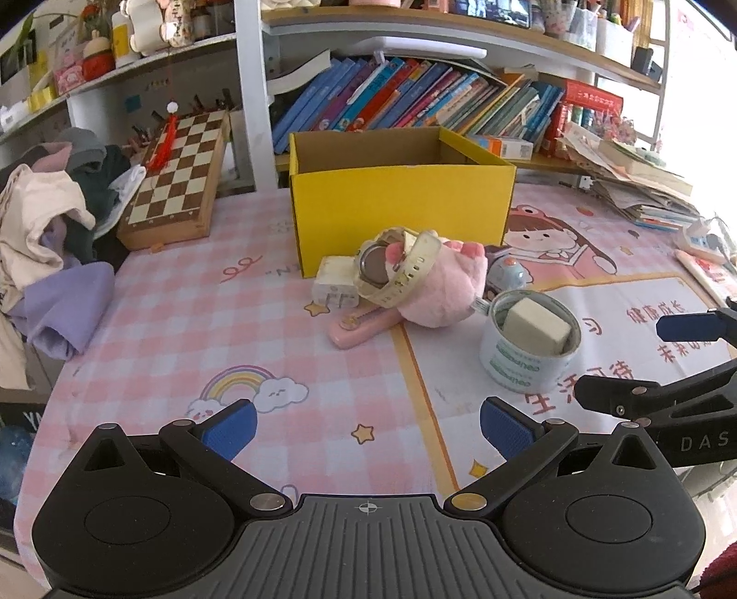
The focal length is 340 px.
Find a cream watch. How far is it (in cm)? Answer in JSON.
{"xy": [392, 272], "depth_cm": 26.9}
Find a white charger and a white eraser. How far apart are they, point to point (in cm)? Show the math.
White charger: at (333, 281), depth ~ 31.7 cm
White eraser: at (534, 327), depth ~ 25.5 cm
Gap across the image ~ 17.1 cm
Depth gap = 31.7 - 25.5 = 6.2 cm
Distance = sqrt(gap across the image**2 + depth gap**2) = sqrt(17.1**2 + 6.2**2) = 18.2 cm
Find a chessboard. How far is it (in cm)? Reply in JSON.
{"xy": [177, 175], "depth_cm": 43.7}
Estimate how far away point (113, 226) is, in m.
0.399
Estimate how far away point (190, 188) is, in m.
0.426
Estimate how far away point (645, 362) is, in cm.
26.8
